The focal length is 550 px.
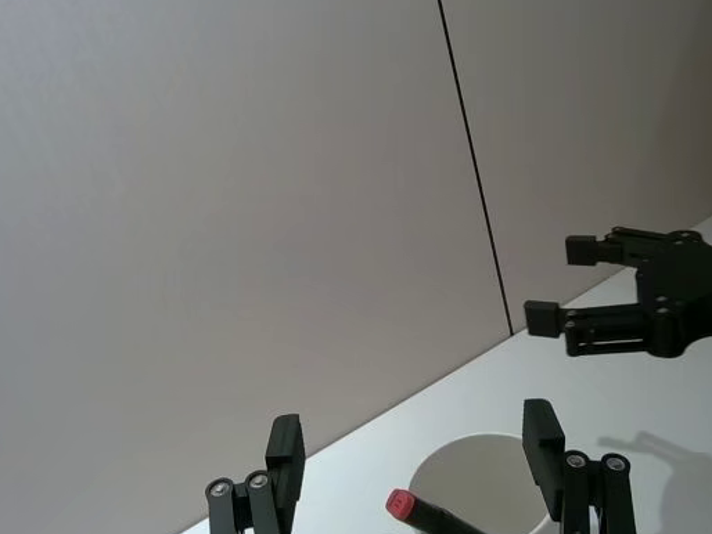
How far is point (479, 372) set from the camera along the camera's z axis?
0.593 metres

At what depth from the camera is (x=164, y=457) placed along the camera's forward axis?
490 mm

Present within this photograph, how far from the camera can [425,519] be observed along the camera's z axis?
27.6cm

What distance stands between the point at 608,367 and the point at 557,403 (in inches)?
2.88

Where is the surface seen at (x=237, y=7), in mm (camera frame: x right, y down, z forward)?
(-95, -209, 436)

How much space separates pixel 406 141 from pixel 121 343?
310mm

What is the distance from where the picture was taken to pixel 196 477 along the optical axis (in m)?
0.507

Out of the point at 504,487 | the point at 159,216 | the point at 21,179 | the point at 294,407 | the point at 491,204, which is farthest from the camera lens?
the point at 491,204

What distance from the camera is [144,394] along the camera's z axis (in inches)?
18.54

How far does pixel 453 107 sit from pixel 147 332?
35.3 cm

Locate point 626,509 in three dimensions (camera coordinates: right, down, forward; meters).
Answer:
(0.072, 0.065, 0.143)

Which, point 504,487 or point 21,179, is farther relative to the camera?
point 21,179

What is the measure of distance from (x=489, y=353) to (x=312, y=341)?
0.708ft

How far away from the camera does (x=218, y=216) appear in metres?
0.465

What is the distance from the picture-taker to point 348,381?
55.7 cm

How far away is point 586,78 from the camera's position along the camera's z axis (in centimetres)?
60.1

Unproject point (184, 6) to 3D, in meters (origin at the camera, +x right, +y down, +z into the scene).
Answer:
(-0.132, -0.202, 0.420)

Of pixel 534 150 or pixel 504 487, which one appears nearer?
pixel 504 487

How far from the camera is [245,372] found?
507 mm

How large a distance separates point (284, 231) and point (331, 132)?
100mm

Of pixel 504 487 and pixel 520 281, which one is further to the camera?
pixel 520 281

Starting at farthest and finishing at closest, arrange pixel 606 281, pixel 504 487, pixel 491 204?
pixel 606 281 → pixel 491 204 → pixel 504 487

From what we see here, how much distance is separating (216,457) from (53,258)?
22.5cm
